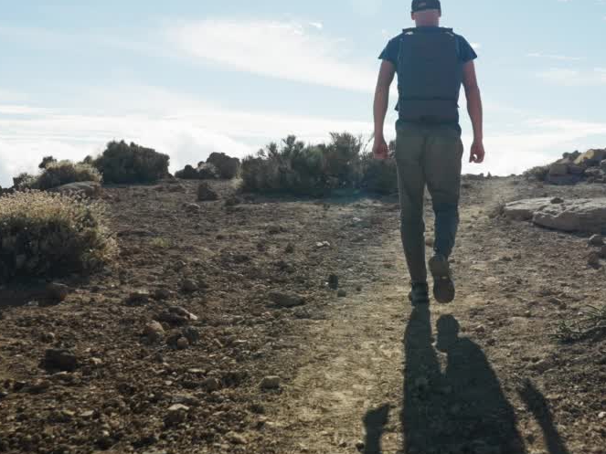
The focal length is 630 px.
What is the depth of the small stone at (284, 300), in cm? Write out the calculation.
Endpoints: (268, 299), (305, 299)
True size ≈ 33.8 cm
Size in pixels = 305 − 268 = 37 px
Depth = focal length × true size ÷ size in pixels = 630 × 33.8 ÷ 37 = 575.5 cm
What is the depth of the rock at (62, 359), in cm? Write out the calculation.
Endpoints: (40, 360), (79, 360)
True size ≈ 24.0 cm
Size in pixels = 79 − 40 = 39 px
Depth = focal length × true size ÷ size in pixels = 630 × 24.0 ÷ 39 = 387.7 cm
